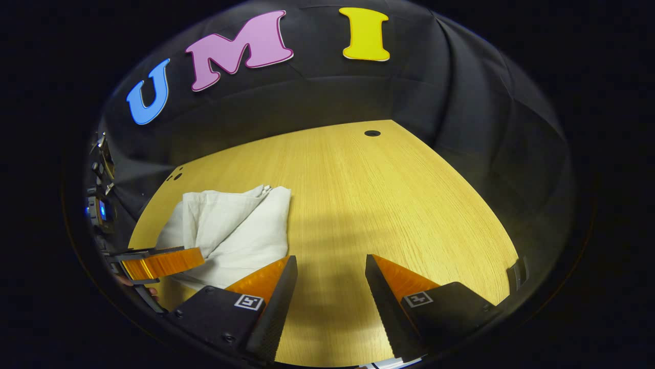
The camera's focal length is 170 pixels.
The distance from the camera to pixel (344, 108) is 22.4 in.
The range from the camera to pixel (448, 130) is 17.4 in.
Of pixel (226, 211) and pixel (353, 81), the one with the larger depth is pixel (353, 81).
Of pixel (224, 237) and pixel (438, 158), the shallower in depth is pixel (224, 237).
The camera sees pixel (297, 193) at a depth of 14.0 in.
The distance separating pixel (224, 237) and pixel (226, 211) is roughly 1.9 in.
